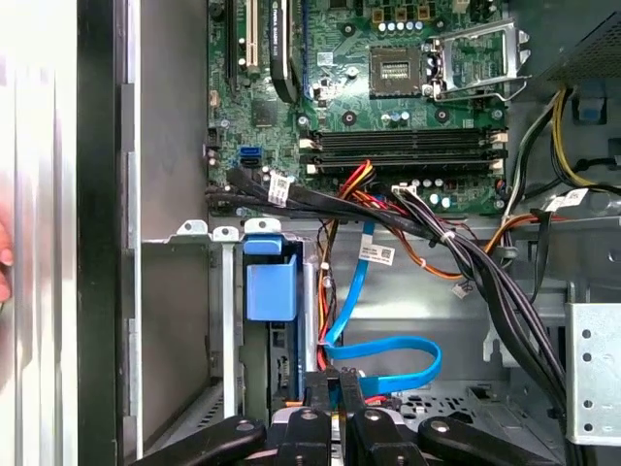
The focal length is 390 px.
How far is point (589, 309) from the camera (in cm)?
16.3
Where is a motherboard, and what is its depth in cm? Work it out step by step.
Location: (322, 86)
Edge pixels: (209, 108), (505, 108)
Span in pixels = 505 - 209 = 296 px
Physical span ≈ 24.3 cm
Depth = focal length × physical span / span in pixels = 390 × 24.3 / 296 = 32.0 cm
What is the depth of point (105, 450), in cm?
16.9
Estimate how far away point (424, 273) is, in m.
0.327
